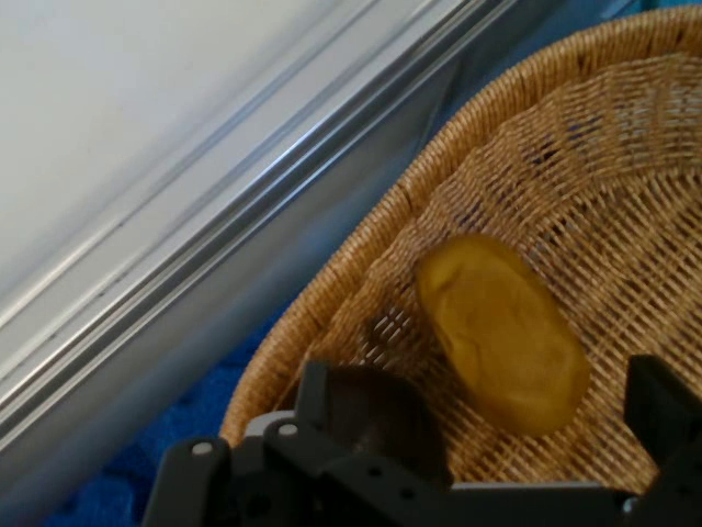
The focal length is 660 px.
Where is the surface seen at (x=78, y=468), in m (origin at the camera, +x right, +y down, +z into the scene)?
(-0.240, 0.181, 0.590)

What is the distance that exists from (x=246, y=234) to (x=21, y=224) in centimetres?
14.3

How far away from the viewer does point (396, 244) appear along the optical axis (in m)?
0.301

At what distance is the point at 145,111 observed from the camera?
0.423m

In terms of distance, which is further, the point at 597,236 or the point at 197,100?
the point at 197,100

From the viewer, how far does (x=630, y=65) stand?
0.293m

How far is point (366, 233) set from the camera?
0.931 ft

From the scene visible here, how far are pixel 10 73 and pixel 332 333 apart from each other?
222 millimetres

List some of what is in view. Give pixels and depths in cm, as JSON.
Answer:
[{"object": "dark fruit", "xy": [384, 412], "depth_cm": 26.2}, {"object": "potato", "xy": [499, 331], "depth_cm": 27.0}]

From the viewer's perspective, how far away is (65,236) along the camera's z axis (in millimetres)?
436

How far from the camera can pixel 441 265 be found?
28.5 centimetres

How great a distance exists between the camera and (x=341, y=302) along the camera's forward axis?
0.968 ft

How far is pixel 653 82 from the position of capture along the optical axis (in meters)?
0.300

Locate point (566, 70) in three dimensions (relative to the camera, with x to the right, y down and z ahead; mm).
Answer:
(93, -83, 289)

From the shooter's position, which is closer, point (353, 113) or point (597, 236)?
point (597, 236)

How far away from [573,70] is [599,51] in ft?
0.042

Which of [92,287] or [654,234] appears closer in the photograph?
[654,234]

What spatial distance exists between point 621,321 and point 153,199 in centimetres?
28.9
